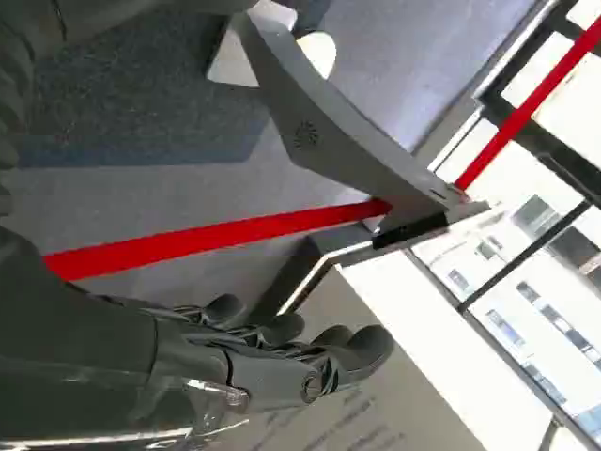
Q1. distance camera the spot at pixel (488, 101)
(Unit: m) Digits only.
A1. 3.07

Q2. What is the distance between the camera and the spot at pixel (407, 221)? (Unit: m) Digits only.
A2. 1.06

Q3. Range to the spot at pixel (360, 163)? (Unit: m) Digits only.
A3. 1.13

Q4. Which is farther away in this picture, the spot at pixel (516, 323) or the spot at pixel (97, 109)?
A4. spot at pixel (516, 323)

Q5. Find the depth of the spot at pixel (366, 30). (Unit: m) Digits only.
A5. 1.84

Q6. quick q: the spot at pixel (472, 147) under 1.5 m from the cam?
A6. nope

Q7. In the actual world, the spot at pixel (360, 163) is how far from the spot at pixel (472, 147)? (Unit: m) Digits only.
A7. 2.46

